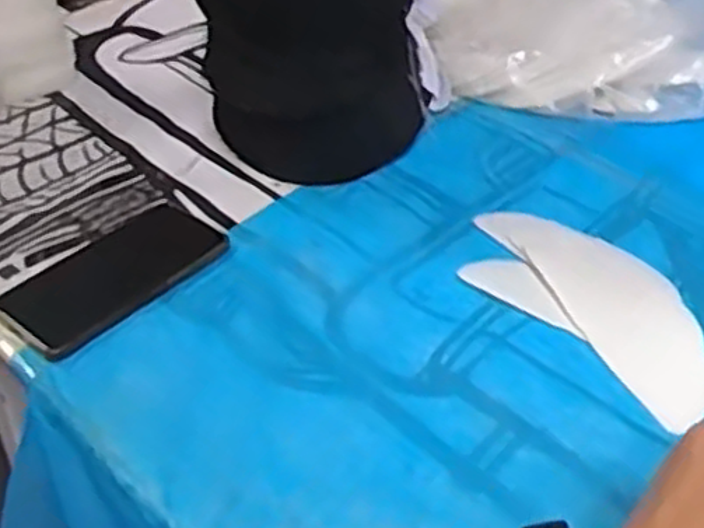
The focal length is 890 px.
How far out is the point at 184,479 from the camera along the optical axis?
1.717 feet

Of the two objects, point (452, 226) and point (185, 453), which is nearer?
point (185, 453)

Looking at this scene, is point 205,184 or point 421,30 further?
point 421,30

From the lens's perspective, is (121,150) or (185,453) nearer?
(185,453)

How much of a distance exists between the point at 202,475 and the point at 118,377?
9.6 cm

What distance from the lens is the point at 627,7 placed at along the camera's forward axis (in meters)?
0.826

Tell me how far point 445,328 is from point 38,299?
0.294 meters

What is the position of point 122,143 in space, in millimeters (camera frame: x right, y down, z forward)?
(-206, -108, 792)

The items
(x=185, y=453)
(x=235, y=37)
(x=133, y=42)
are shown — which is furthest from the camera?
(x=133, y=42)

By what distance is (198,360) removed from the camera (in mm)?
584

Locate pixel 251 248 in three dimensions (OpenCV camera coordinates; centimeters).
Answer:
(-7.6, -1.2, 66.8)

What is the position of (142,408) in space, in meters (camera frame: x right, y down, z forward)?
(-0.132, 0.091, 0.556)

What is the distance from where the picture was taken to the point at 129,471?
0.524 metres

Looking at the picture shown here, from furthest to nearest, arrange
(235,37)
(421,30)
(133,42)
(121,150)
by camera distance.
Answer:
(133,42) > (421,30) > (121,150) > (235,37)

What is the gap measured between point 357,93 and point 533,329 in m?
0.234

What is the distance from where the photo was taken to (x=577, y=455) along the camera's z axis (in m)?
0.533

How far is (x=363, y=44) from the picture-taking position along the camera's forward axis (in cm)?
67.9

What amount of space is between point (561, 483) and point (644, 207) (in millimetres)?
292

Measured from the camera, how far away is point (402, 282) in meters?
0.653

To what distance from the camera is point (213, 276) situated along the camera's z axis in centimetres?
64.9

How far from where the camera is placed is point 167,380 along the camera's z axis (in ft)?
1.877

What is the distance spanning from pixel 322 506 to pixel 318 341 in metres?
0.122
